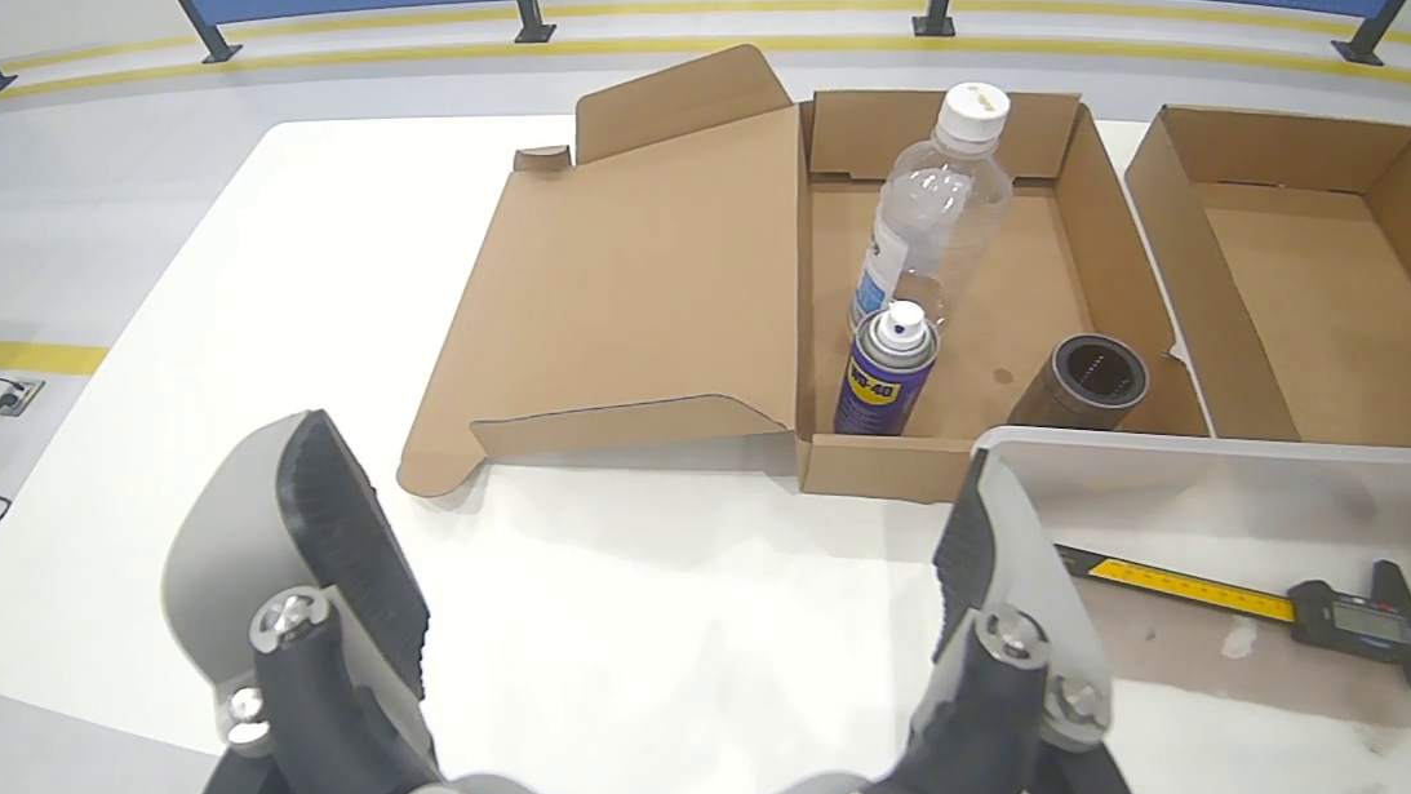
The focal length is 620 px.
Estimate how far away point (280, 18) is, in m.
2.47
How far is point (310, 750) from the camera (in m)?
0.07
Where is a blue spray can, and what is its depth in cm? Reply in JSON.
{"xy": [887, 376], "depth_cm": 32.8}
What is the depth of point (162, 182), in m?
2.12
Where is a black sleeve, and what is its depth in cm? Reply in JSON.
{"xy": [1090, 381], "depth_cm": 34.9}
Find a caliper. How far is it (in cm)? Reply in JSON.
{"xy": [1239, 594], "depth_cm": 31.9}
